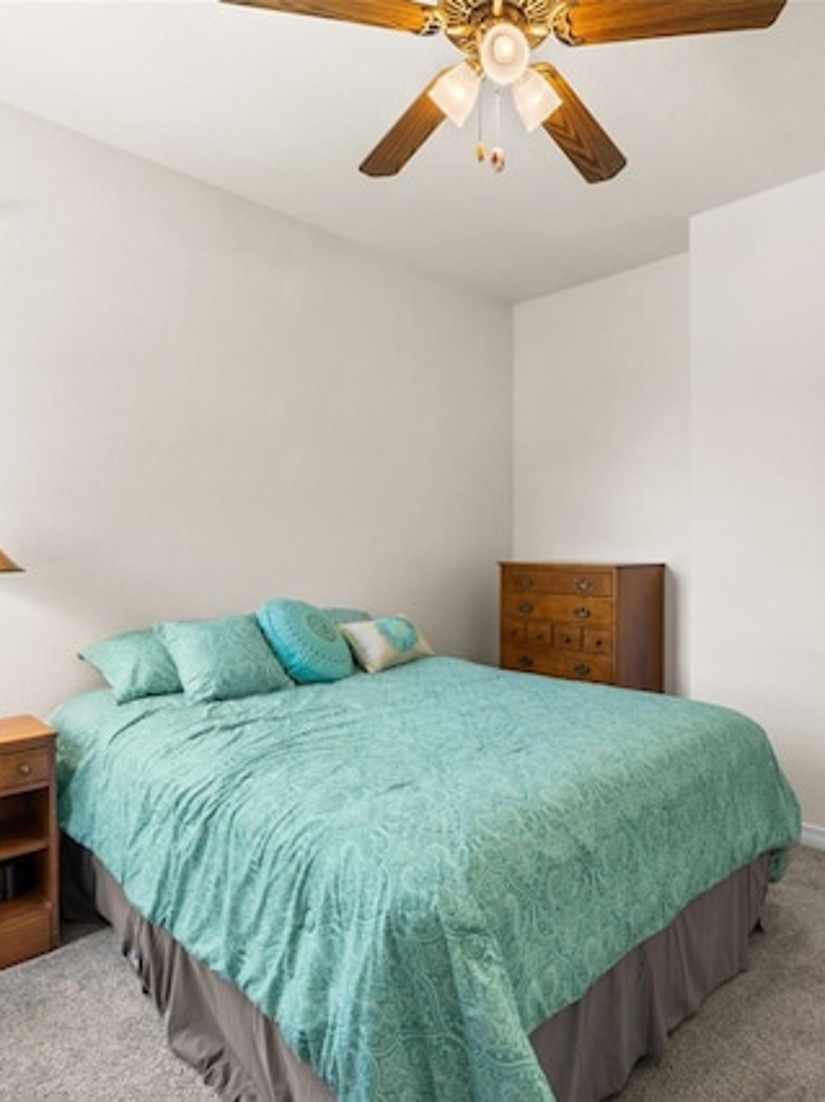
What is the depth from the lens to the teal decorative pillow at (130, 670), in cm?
257.4
